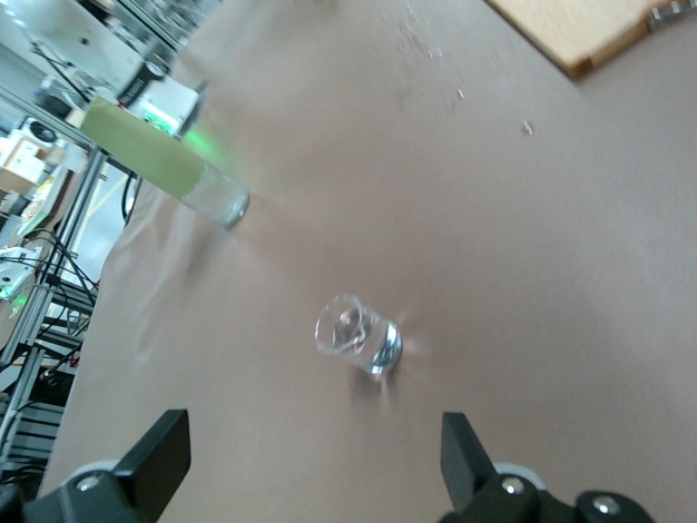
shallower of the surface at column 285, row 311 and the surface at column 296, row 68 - the surface at column 285, row 311
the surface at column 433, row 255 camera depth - 38.1 cm
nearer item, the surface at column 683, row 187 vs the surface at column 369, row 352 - the surface at column 683, row 187
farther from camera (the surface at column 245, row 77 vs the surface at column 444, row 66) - the surface at column 245, row 77
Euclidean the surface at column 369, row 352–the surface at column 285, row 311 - 15.9 cm
